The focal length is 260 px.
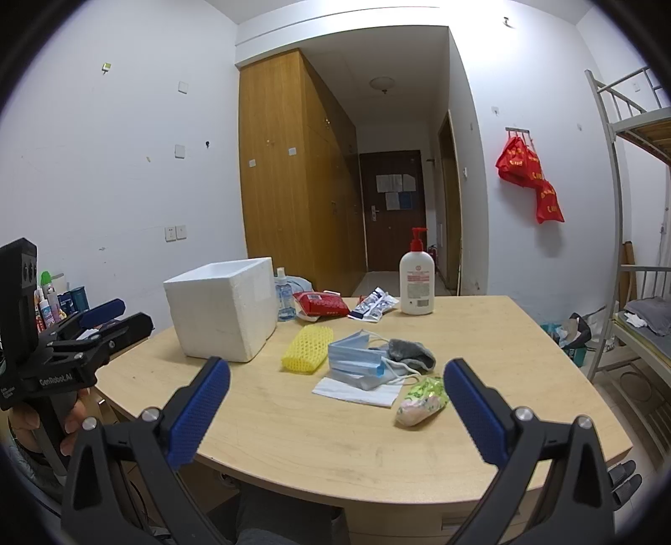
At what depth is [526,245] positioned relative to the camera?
1.40 metres

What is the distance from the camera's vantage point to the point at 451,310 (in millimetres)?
582

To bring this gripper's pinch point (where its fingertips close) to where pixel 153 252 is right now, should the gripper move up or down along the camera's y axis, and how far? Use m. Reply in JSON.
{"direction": "up", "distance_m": 0.221}

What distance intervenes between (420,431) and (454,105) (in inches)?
98.26

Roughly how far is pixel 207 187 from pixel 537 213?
2280 millimetres

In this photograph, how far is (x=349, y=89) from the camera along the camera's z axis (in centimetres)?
241.6

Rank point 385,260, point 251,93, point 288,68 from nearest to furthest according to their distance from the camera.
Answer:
point 288,68 → point 251,93 → point 385,260

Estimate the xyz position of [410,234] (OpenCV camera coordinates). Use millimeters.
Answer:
(1242, -857, 4099)

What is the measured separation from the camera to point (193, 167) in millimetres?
1381

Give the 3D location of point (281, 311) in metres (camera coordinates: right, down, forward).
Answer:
(-0.134, 0.064, 0.623)

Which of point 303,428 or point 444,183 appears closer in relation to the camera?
point 303,428

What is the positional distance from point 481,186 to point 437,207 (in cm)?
219.7

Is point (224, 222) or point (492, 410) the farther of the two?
point (224, 222)

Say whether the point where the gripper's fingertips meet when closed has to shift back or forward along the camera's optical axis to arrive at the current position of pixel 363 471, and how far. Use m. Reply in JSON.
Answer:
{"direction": "forward", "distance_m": 0.076}

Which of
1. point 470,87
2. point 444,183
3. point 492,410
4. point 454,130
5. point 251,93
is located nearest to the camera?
point 492,410

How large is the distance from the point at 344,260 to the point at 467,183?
155.3 cm

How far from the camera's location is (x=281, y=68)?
155.7 cm

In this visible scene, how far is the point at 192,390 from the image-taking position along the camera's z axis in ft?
0.26

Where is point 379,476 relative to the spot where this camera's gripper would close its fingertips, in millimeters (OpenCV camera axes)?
(41, 148, 67)

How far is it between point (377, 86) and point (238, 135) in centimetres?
177.0

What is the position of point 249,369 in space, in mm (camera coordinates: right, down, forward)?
(-149, 145, 409)

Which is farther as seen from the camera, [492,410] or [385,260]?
[385,260]

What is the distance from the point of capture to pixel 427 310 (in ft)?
1.88

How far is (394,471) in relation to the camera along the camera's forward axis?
0.652 feet

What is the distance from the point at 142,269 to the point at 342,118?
3.09 meters

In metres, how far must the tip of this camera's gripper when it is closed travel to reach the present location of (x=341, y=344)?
0.27

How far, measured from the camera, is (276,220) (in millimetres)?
1929
